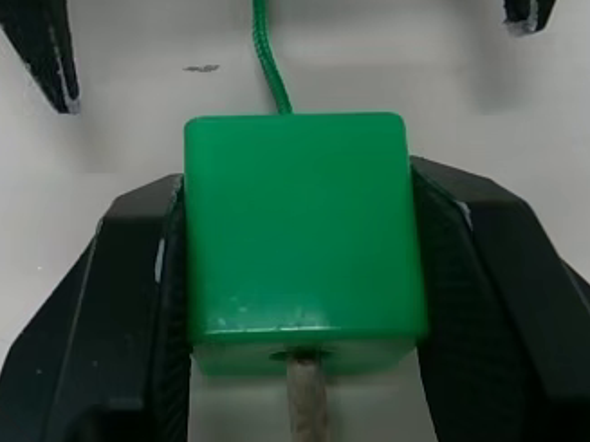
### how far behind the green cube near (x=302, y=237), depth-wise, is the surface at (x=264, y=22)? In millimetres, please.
About 34 millimeters.

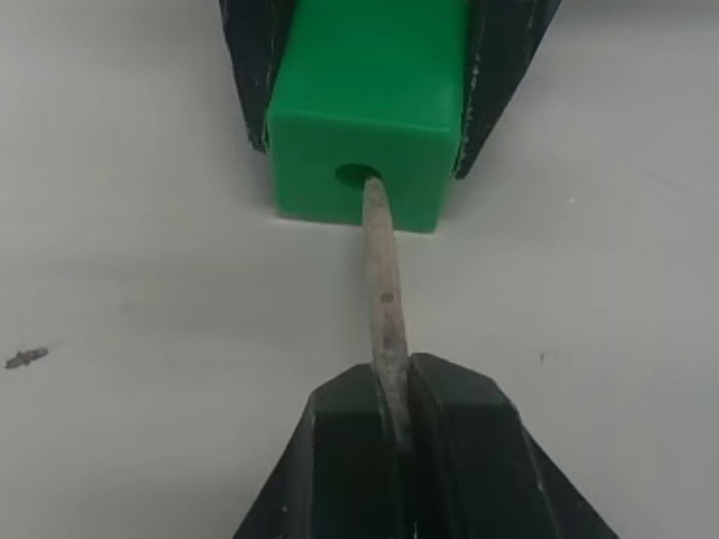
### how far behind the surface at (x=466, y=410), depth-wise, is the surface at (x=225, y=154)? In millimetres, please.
About 62 millimeters.

